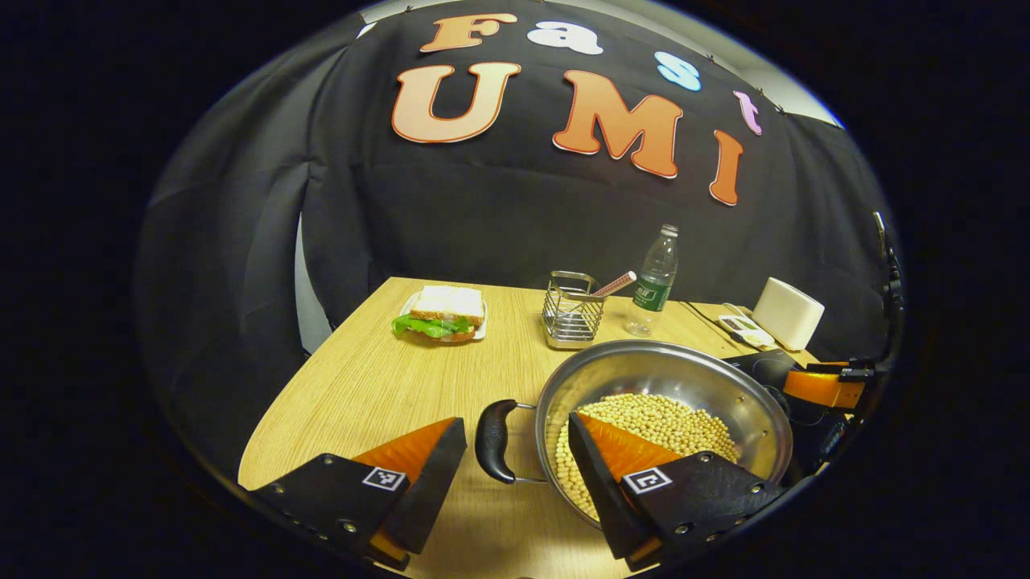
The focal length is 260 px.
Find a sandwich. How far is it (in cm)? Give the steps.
Position in the image: (445, 316)
Opposite edges: (410, 309), (484, 317)
Size in pixels = √((484 − 410)² + (317 − 309)²) = 74 px
True size ≈ 10.5 cm
Distance = focal length × true size / size in pixels = 260 × 10.5 / 74 = 36.9 cm
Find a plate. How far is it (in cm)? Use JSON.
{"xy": [480, 328], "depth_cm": 38.1}
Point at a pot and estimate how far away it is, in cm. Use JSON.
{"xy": [638, 367], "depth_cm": 27.0}
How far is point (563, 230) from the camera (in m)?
0.634
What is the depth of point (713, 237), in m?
0.640
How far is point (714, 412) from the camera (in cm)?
21.3
